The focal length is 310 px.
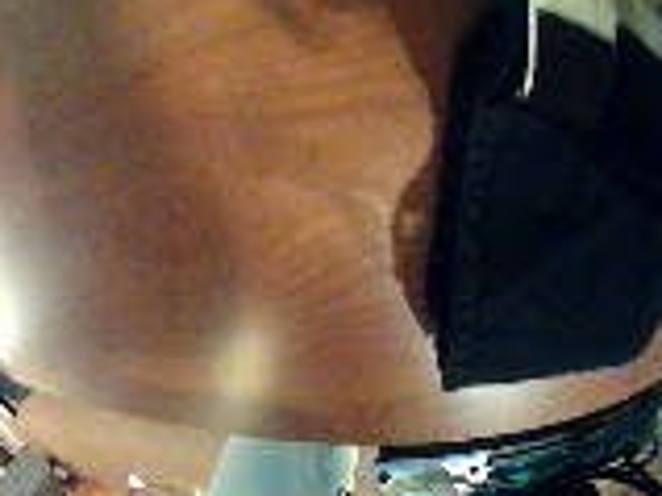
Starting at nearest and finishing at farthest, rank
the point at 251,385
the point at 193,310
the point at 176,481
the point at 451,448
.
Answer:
the point at 193,310 < the point at 251,385 < the point at 451,448 < the point at 176,481

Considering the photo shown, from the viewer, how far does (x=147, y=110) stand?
0.355 feet

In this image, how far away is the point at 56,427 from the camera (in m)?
2.160

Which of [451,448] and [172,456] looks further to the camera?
[172,456]

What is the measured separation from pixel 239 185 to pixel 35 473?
5.777 meters

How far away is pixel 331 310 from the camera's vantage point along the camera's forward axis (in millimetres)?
155

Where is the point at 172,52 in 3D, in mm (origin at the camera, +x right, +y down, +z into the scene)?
(-55, -78, 98)

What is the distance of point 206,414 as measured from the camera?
0.214 metres

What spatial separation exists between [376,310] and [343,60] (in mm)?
107

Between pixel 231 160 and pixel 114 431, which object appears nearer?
pixel 231 160

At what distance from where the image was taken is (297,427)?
0.684 feet

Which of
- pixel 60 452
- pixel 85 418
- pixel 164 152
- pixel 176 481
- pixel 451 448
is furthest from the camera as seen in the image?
pixel 60 452

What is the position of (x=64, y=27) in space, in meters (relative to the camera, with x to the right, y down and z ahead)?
(-0.108, -0.105, 0.085)

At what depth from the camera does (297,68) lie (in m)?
0.104

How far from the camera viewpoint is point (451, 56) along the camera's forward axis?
0.334ft

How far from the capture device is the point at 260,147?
0.386ft

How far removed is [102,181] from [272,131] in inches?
3.57

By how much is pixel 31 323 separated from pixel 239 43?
0.942 feet

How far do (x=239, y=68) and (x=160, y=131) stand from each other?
0.044m

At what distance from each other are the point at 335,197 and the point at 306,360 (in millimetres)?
96

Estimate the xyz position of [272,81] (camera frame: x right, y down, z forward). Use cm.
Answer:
(-1.8, -6.1, 10.6)

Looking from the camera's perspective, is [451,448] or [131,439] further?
[131,439]

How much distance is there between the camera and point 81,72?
3.83 inches
